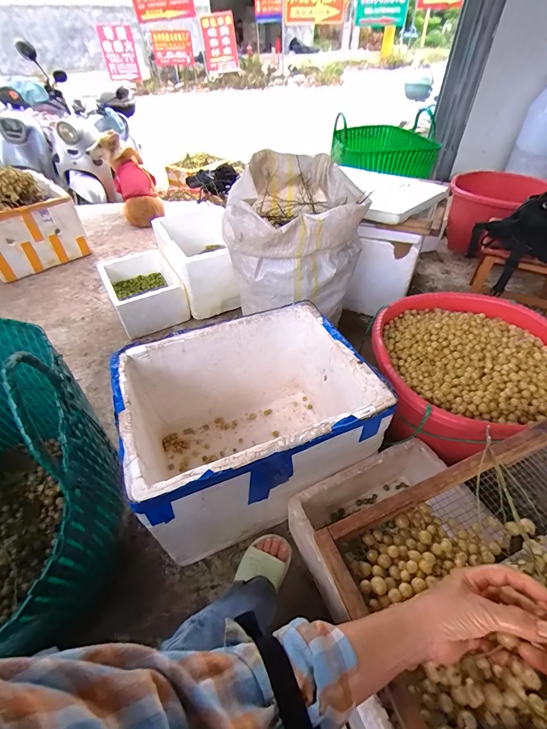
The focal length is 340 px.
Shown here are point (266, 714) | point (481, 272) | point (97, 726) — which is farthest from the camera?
point (481, 272)

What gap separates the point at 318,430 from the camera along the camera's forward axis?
1.935 ft

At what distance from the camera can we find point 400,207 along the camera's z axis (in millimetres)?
1222

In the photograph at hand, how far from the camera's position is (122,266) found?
140.7 cm

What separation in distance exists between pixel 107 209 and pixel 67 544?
2.220m

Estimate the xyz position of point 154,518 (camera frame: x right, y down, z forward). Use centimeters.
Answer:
(-19.2, 24.9, 54.4)

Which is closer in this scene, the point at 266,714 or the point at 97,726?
the point at 97,726

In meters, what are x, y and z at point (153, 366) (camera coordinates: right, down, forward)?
(-0.278, 0.005, 0.782)

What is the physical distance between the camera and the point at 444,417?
2.172ft

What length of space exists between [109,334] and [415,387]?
112.5cm

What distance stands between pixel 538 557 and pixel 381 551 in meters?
0.210

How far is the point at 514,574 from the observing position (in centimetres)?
33.7

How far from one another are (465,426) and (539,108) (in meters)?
2.239

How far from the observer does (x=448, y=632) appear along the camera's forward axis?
1.012 ft

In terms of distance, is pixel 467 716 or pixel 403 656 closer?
pixel 403 656

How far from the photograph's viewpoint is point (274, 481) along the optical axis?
62.8 cm

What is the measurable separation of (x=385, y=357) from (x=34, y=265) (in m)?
1.718

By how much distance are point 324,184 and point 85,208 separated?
1.925 meters

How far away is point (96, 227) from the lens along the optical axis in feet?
6.902

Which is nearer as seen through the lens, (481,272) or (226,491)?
(226,491)

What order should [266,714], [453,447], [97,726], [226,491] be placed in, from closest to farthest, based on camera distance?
[97,726] < [266,714] < [226,491] < [453,447]

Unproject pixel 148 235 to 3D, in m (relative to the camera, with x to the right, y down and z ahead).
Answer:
(-0.684, -0.704, 1.838)

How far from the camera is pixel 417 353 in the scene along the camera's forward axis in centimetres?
81.1
